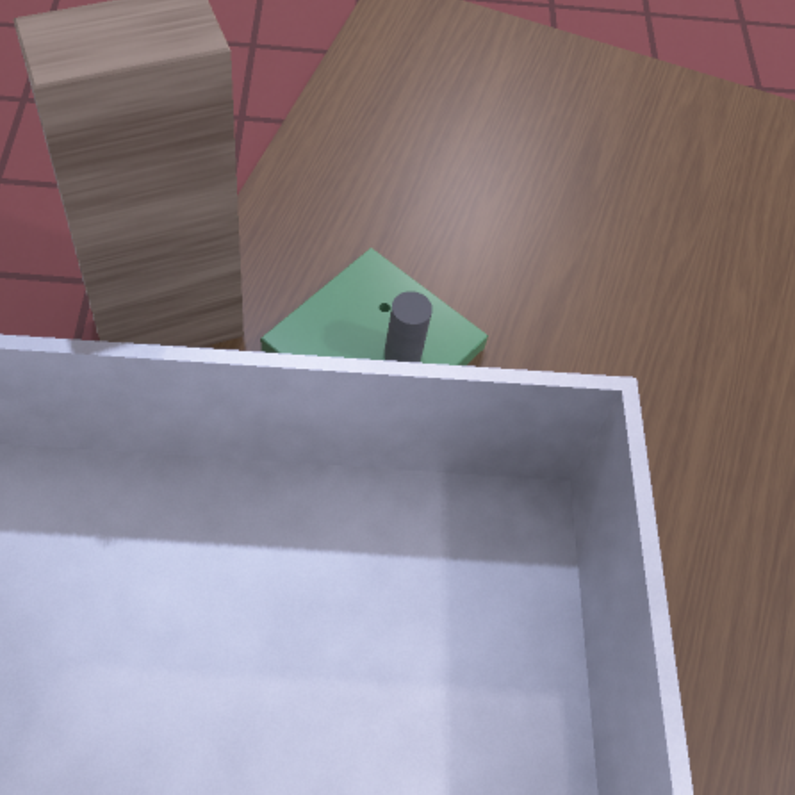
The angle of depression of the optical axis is 59 deg.
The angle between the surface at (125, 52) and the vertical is 90 deg.
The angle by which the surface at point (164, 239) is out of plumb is 0 deg.
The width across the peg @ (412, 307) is 0.6 inches.
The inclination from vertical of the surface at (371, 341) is 90 deg.
